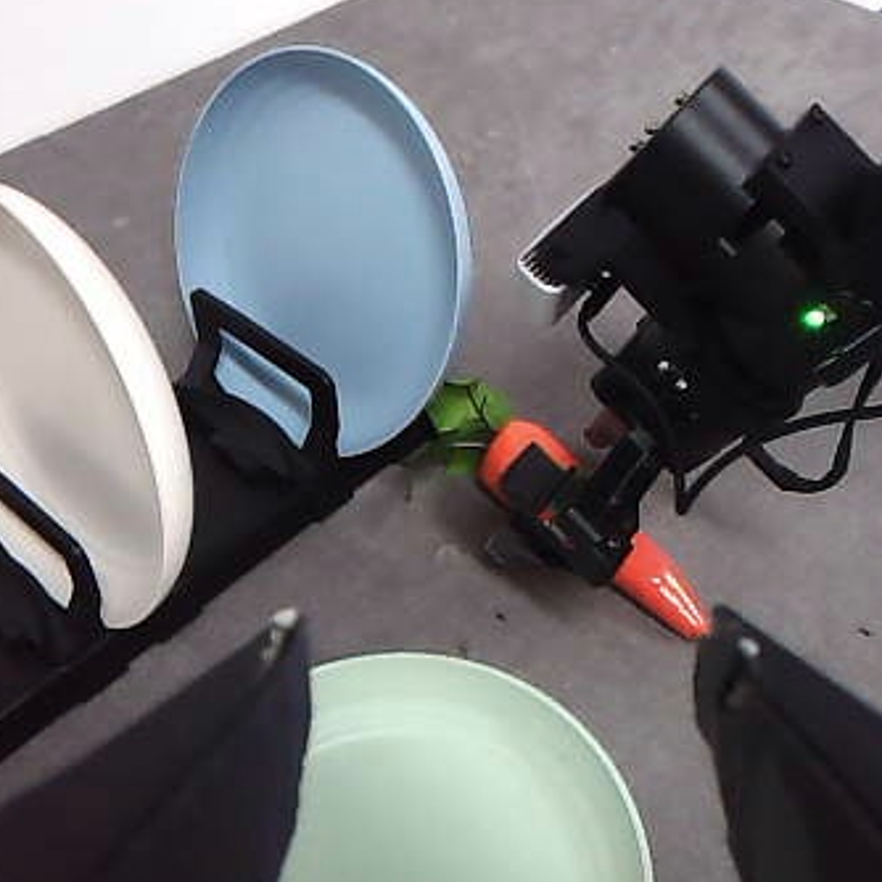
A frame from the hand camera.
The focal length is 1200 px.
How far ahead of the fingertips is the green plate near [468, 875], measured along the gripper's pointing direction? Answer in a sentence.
The green plate near [468, 875] is 10.2 inches ahead.
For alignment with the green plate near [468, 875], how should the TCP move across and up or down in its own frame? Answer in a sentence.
Correction is 0.6 inches left and 10.3 inches down.
